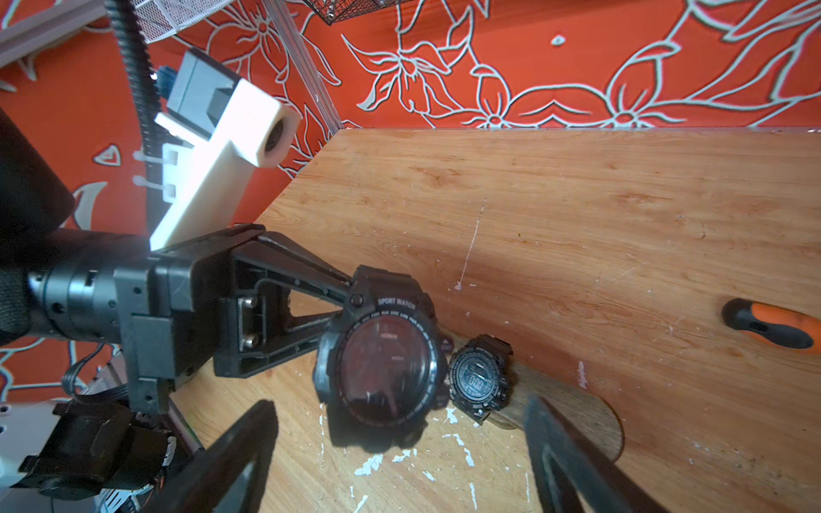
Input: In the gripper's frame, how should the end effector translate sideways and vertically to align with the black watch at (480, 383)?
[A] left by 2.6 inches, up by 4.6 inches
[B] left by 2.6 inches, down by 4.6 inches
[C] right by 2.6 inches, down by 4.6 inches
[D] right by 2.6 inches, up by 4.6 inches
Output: C
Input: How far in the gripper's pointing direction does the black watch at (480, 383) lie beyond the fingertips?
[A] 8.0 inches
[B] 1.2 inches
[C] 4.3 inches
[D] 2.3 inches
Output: C
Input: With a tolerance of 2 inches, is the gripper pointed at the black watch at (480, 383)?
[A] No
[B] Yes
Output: A
